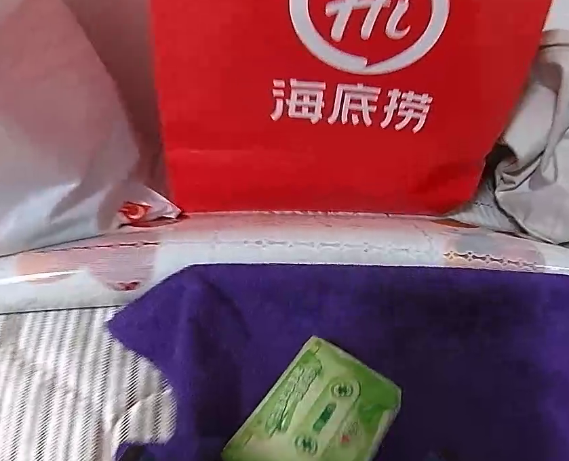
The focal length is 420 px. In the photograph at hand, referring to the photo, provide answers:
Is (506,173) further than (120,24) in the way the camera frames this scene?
Yes

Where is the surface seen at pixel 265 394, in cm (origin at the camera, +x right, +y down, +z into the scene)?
(-0.9, 7.8, 18.7)

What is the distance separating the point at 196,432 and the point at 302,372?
56 millimetres

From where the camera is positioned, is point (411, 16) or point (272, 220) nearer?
point (411, 16)

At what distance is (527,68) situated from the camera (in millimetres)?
225

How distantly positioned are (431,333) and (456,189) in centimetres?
12.3

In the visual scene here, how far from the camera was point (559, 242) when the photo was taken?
287mm

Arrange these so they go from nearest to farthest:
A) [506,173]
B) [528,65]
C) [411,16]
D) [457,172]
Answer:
[411,16], [528,65], [457,172], [506,173]

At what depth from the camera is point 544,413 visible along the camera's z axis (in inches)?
7.50

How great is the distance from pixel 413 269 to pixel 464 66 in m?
0.13

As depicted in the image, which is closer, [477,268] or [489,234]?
[477,268]

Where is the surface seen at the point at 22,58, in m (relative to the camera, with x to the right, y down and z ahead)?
(-0.124, -0.094, 0.164)

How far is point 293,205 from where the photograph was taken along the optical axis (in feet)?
0.95

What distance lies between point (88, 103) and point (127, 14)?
60 mm

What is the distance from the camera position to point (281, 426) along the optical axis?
0.15 m

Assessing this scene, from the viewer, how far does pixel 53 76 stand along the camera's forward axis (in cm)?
18.7

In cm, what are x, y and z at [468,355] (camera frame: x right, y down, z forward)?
(10.8, 6.8, 21.8)

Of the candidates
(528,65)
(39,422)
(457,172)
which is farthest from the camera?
(457,172)

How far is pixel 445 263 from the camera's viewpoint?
0.752ft

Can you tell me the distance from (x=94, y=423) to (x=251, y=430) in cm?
8.6

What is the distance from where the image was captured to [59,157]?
0.671 ft

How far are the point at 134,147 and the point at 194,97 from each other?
6.0 cm

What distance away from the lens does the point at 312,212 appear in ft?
0.95
